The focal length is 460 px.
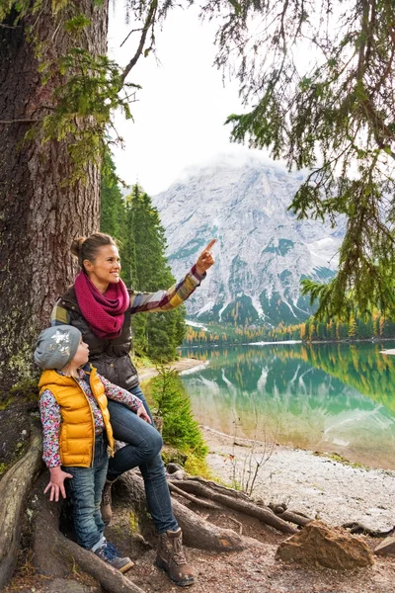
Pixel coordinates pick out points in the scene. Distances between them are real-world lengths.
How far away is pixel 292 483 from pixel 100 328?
8585 mm

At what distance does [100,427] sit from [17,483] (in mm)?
546

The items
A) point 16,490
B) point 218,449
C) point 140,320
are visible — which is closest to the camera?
point 16,490

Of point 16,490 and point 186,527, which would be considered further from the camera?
point 186,527

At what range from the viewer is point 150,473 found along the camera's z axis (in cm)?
289

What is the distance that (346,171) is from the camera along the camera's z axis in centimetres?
476

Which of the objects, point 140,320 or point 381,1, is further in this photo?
point 140,320

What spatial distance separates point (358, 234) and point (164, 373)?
4.04 m

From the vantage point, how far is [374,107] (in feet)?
14.3

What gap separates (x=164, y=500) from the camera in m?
2.91

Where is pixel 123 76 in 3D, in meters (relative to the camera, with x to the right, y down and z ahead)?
(-0.48, -1.43, 3.01)

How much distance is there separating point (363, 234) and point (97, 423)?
136 inches

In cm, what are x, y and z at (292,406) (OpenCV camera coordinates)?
(472, 545, 2288)

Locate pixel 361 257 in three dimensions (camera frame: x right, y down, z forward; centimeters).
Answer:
(176, -42, 495)

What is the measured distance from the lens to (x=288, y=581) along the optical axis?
9.59 feet

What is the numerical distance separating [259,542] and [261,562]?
41 cm

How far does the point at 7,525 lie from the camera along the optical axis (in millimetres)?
2469

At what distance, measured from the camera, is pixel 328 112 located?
466cm

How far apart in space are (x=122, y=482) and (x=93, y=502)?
63cm

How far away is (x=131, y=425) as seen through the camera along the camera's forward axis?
9.35 feet

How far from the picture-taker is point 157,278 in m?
33.0

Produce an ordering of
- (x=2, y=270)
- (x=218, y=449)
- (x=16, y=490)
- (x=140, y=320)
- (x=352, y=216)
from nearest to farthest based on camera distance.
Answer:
(x=16, y=490) → (x=2, y=270) → (x=352, y=216) → (x=218, y=449) → (x=140, y=320)

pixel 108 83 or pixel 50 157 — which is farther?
pixel 50 157
